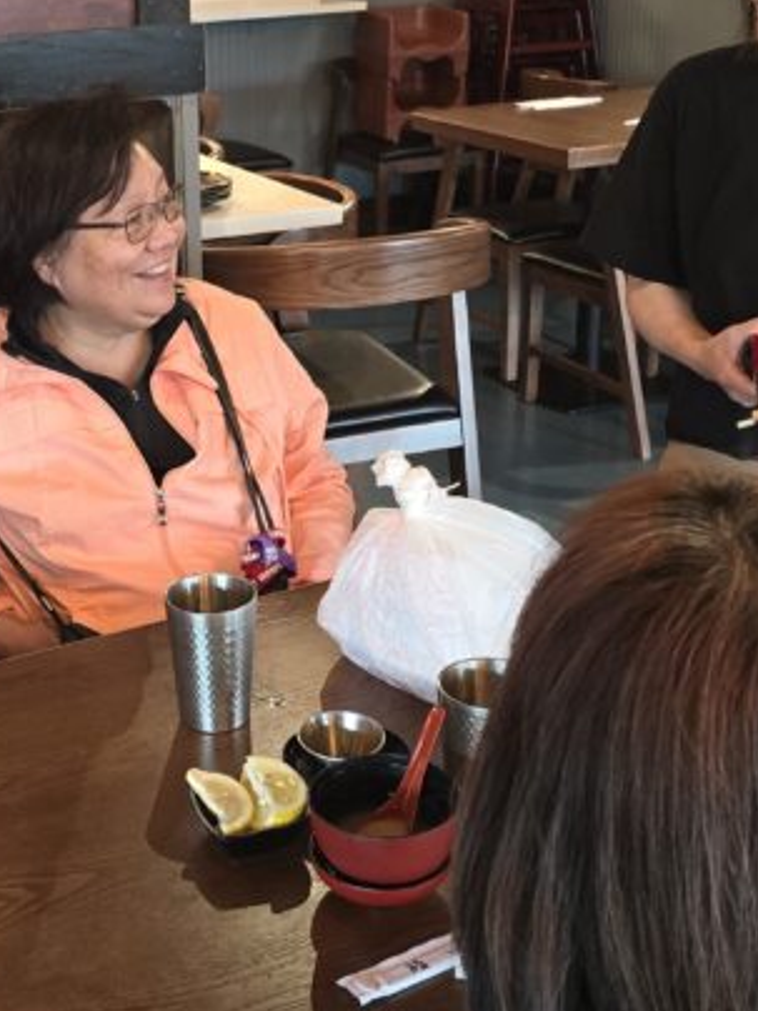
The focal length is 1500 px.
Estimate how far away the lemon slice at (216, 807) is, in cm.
117.6
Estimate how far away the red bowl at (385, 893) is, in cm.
109.6
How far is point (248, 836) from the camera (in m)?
1.165
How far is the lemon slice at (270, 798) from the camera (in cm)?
119.4
